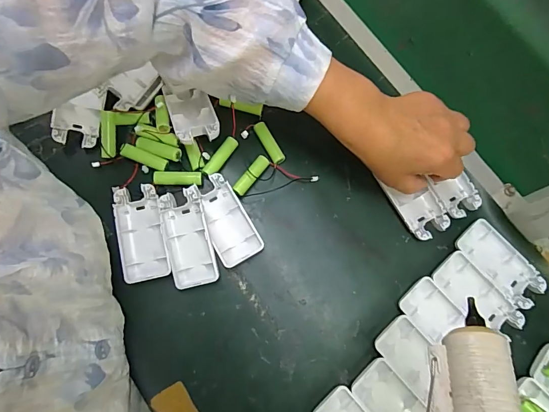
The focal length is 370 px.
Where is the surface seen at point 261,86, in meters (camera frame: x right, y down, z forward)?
(-0.011, -0.101, 0.312)

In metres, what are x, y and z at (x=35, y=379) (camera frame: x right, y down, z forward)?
(-0.153, 0.111, 0.241)

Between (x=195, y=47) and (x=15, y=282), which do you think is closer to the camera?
(x=15, y=282)

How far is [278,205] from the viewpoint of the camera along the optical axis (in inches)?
15.78

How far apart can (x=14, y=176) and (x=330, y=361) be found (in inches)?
11.82

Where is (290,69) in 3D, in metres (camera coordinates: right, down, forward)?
(0.013, -0.112, 0.300)

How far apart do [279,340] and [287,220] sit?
0.406ft

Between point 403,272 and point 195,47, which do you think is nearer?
point 195,47

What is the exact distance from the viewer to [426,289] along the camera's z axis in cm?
37.5

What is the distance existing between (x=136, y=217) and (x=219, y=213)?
86 mm

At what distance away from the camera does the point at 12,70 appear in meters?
0.21

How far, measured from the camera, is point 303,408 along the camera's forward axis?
0.34 m

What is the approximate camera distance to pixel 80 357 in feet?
0.90

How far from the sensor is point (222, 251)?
379mm

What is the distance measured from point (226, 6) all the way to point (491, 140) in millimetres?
352

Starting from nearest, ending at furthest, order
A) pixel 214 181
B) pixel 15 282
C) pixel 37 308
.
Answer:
pixel 15 282, pixel 37 308, pixel 214 181

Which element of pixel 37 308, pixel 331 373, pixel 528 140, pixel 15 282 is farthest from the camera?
pixel 528 140

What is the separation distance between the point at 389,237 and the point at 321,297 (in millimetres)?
98

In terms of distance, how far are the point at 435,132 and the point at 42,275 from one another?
32.0cm

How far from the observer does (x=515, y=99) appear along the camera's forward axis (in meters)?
0.46

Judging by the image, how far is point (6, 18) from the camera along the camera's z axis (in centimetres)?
19.7

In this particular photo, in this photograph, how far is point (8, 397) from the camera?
214 millimetres

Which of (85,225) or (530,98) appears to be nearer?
(85,225)
